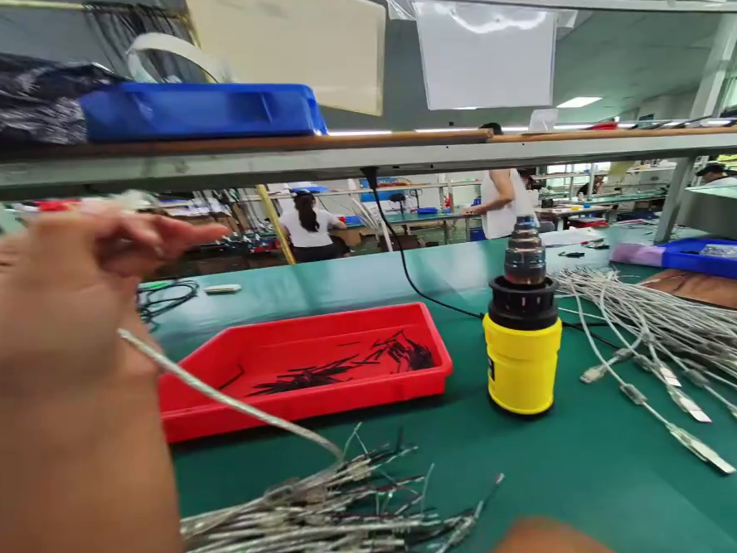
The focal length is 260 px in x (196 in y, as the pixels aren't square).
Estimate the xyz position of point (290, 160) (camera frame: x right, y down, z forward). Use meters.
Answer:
(-0.103, -0.215, 0.394)

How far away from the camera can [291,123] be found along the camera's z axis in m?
0.363

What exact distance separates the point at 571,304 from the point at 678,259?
48.4cm

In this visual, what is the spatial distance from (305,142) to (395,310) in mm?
391

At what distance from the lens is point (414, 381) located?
313 millimetres

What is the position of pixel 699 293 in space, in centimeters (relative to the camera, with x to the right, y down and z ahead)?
(75.7, 5.4, 43.5)

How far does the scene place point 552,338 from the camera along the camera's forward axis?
0.721 feet

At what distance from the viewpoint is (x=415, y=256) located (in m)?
2.394

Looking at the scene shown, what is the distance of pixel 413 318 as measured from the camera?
522mm

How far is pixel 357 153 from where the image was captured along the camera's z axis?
1.266ft

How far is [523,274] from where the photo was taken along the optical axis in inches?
8.54

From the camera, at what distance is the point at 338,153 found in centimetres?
38.1

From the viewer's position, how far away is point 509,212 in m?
1.385

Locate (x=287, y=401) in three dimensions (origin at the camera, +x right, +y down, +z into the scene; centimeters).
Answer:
(-8.3, 18.2, 31.8)
